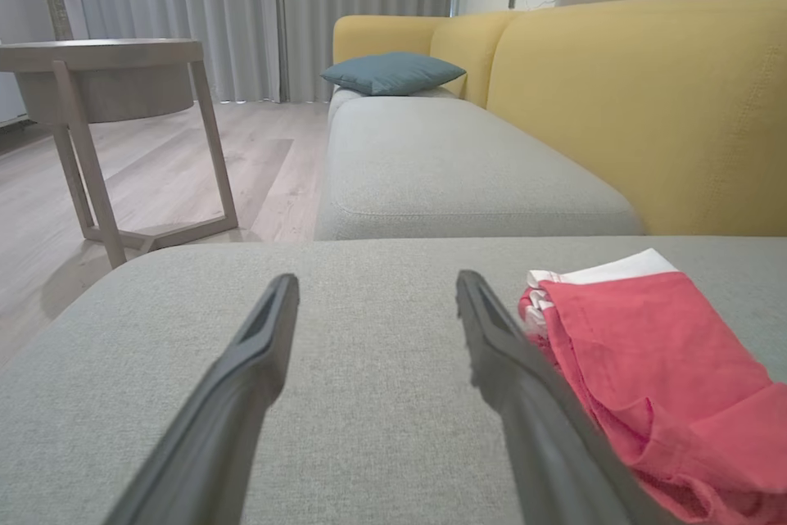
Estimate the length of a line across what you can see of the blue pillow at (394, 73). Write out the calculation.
True size ≈ 64.1 cm
Opposite edges: (321, 73), (463, 73)
Size in the image = 463 - 321 = 142 px
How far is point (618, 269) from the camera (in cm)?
26.8
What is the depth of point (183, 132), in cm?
248.7
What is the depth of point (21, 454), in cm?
23.4
